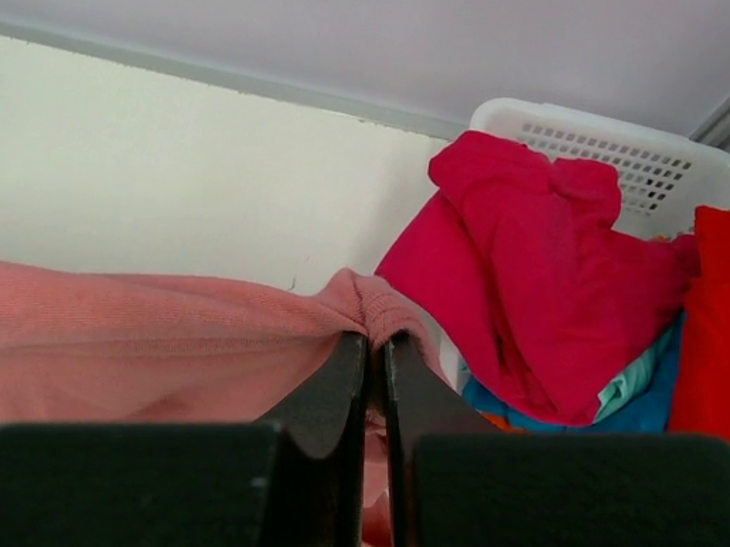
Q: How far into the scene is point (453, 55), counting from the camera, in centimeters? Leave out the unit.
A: 52.3
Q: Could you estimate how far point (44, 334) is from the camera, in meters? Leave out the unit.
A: 0.159
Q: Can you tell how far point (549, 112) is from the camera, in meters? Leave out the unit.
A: 0.480
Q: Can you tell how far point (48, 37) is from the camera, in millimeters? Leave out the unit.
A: 595
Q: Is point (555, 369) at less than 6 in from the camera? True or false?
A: false
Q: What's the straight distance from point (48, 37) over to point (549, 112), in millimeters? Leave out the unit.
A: 525
